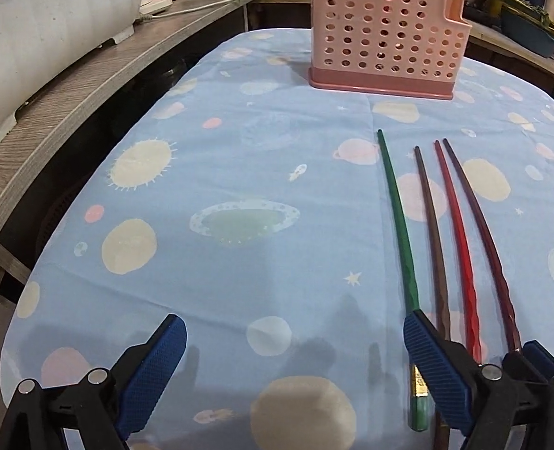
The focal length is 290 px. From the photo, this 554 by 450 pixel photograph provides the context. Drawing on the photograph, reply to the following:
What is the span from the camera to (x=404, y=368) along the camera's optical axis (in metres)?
0.132

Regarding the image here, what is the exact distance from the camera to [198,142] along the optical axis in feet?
0.827

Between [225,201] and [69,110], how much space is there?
185 millimetres

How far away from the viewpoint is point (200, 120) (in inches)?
10.79

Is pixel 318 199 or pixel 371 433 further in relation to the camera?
pixel 318 199

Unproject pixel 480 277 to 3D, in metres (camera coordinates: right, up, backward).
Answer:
(0.135, -0.035, -0.157)

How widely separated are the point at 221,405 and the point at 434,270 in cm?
14.9

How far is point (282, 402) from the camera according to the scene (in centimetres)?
12.8

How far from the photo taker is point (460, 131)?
0.812 feet

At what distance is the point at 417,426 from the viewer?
109 mm

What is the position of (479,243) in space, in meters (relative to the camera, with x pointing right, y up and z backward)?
(0.145, -0.013, -0.172)

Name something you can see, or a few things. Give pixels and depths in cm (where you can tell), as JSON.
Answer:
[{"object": "white dish rack", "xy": [9, 35]}, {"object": "wooden counter", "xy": [56, 124], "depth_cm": 19.3}, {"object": "green chopstick", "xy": [398, 233], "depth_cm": 18.1}]

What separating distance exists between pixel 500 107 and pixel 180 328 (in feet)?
1.451

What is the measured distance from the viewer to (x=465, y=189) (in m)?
0.202

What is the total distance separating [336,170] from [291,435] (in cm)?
18.5

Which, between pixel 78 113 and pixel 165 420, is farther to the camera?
pixel 78 113

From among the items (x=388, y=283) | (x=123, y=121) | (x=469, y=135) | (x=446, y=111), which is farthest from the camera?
(x=123, y=121)

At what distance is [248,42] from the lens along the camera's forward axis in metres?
0.417
